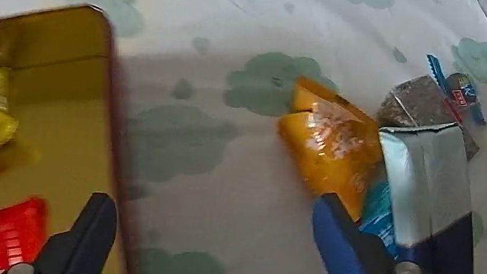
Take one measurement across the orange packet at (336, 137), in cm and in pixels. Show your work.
Physical size ≈ 5.0 cm
Edges: (306, 187), (355, 106)
Size in pixels = √((355 − 306)² + (187 − 106)²) = 95 px
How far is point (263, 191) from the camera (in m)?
0.18
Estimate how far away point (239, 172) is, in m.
0.19
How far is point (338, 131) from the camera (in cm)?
16.6
